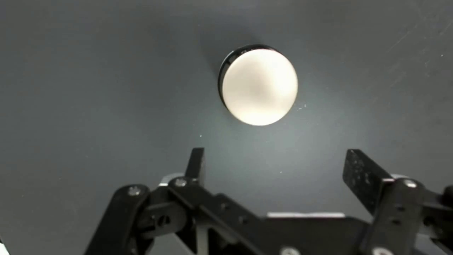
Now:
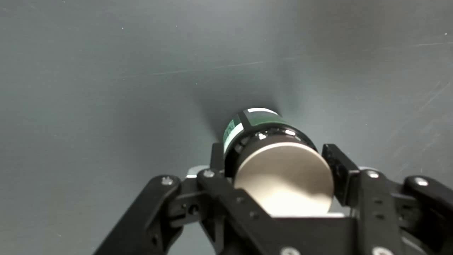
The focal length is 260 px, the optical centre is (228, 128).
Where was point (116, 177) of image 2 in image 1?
[131, 106]
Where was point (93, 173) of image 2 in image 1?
[113, 103]
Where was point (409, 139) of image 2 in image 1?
[377, 76]
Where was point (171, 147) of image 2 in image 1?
[176, 81]
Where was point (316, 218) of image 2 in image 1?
on the gripper
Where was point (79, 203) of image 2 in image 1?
[101, 129]
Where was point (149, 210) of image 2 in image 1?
on the gripper
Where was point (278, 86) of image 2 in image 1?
[266, 28]
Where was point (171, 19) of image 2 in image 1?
out of view
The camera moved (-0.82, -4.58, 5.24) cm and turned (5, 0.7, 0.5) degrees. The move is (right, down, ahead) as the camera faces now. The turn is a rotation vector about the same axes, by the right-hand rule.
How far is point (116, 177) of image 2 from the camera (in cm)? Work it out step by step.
Same point in image 1: (131, 106)
Lens distortion: small
With the camera's turn undone = (131, 106) rotated by (-5, -0.7, -0.5) degrees = (128, 130)
Shift in y = 130 - 177 = -47 px
Pixels from centre = 130 - 128 = 2 px
Depth = (focal length * move down - pixels from centre * move ahead) / shift = (260 * (-4.58) - 2 * 5.24) / (-47) = (-1190.8 - 10.48) / (-47) = -1201.28 / (-47) = 25.6 cm
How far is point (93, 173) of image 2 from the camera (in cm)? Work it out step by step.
Same point in image 1: (113, 103)
Lens distortion: small
With the camera's turn undone = (113, 103) rotated by (-5, -0.7, -0.5) degrees = (110, 127)
Shift in y = 127 - 173 = -46 px
Pixels from centre = 127 - 128 = -1 px
Depth = (focal length * move down - pixels from centre * move ahead) / shift = (260 * (-4.58) - (-1) * 5.24) / (-46) = (-1190.8 - (-5.24)) / (-46) = -1185.56 / (-46) = 25.8 cm
